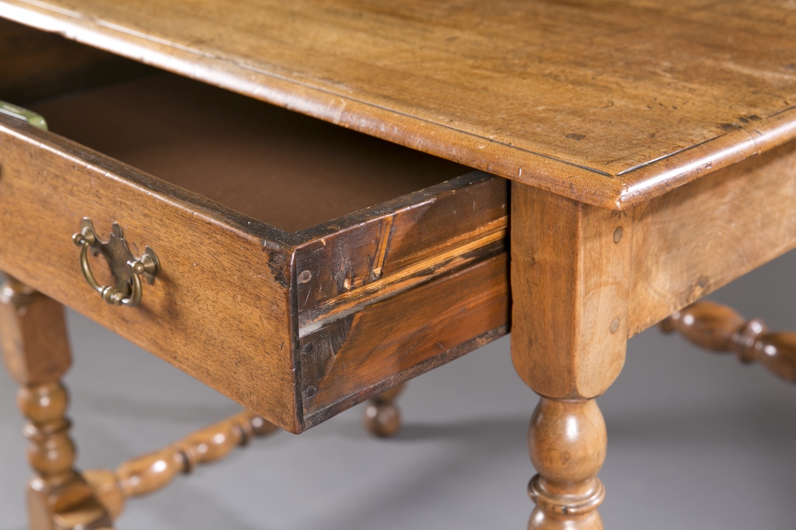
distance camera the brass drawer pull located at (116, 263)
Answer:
Approx. 1.086 m.
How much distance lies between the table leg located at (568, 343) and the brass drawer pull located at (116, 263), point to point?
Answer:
Approx. 0.322 m.
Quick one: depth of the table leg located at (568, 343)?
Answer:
Approx. 1.054 m.
